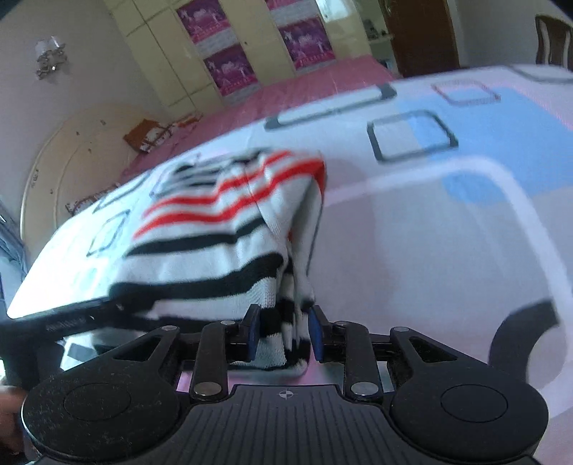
Q: Distance of point x=73, y=132 from the lens, in metres? Digits only.
A: 1.22
Q: From this vantage point, how far off is point x=96, y=159, in metres? Digits only.
A: 1.41
Q: How far is point x=187, y=132 from point x=228, y=140, in metres? Digits only.
A: 1.66
Q: Please determine whether point x=187, y=132 is closer to the camera than point x=228, y=140.
A: No.
Q: What is the direct line distance between point x=73, y=132 and point x=327, y=82, in metres? Digits only.
A: 1.64
